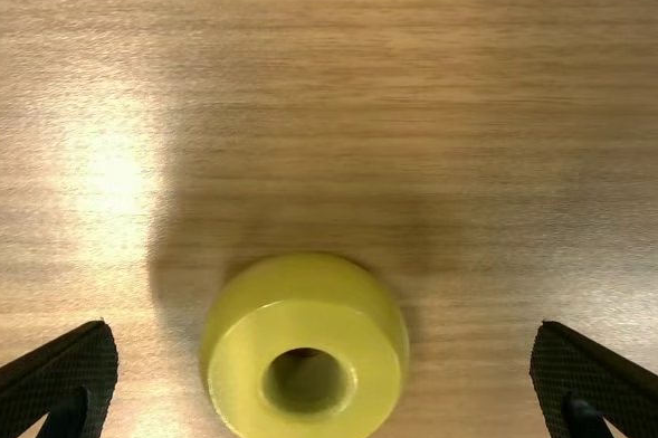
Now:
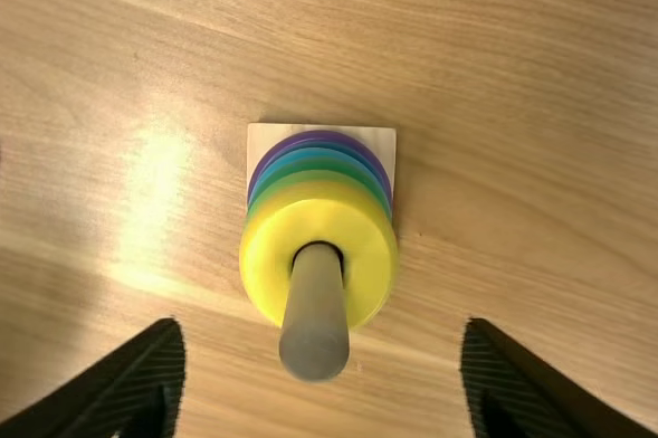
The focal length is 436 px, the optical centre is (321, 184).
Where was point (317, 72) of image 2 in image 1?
out of view
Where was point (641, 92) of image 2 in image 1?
out of view
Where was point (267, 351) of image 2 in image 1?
out of view
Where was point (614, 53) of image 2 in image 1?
out of view
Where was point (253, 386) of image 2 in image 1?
out of view
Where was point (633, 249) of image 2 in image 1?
out of view
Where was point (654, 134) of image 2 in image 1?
out of view
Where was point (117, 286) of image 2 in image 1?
out of view
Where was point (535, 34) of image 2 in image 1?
out of view
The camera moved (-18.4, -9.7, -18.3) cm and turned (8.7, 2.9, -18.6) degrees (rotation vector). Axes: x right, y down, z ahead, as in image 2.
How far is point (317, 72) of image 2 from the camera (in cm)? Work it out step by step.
Same point in image 1: out of view, so can't triangulate
Depth ~ 25.5 cm
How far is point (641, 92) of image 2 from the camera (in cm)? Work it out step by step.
Same point in image 1: out of view, so can't triangulate
Depth ~ 25.7 cm
